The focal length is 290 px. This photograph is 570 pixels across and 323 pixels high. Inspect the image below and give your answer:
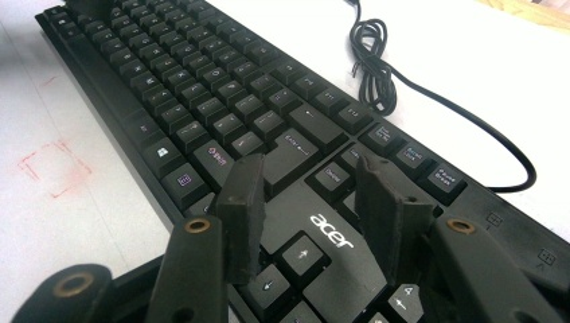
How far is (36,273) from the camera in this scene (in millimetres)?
140

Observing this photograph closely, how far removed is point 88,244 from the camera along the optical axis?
0.15 m

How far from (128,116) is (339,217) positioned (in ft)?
0.45

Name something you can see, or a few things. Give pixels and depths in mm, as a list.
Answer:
- acer logo (332,229): 135 mm

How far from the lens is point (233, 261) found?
75mm

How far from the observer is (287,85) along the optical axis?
19.2 cm

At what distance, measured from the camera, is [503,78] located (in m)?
0.23

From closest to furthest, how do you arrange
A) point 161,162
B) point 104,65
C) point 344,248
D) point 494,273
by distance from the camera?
point 494,273
point 344,248
point 161,162
point 104,65

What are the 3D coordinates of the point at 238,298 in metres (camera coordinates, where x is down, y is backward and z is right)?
(0.056, -0.118, -0.019)

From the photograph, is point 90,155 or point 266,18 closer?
point 90,155

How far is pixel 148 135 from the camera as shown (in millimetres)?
167

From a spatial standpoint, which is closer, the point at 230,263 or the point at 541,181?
the point at 230,263

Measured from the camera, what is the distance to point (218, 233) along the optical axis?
0.07 meters

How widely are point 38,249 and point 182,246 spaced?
135 mm

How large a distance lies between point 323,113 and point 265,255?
91mm

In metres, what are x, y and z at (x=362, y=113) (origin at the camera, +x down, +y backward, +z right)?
(-0.028, -0.171, 0.045)

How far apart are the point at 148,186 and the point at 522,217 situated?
0.18 m

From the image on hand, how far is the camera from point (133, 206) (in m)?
0.16
